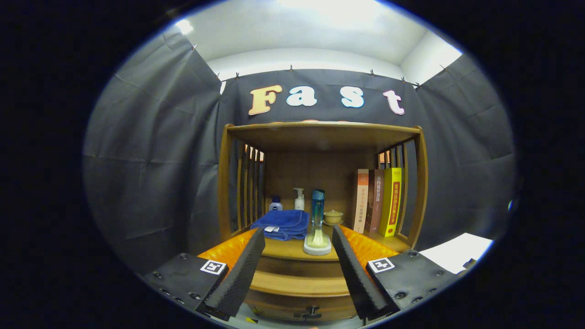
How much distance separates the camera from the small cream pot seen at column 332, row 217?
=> It's 59.9 centimetres away.
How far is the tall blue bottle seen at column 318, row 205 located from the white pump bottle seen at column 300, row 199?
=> Roughly 9.2 centimetres in a straight line.
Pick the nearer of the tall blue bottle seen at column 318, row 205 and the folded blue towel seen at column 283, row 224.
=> The closer one is the folded blue towel.
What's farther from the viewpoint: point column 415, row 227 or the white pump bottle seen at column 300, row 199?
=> Probably the white pump bottle seen at column 300, row 199.
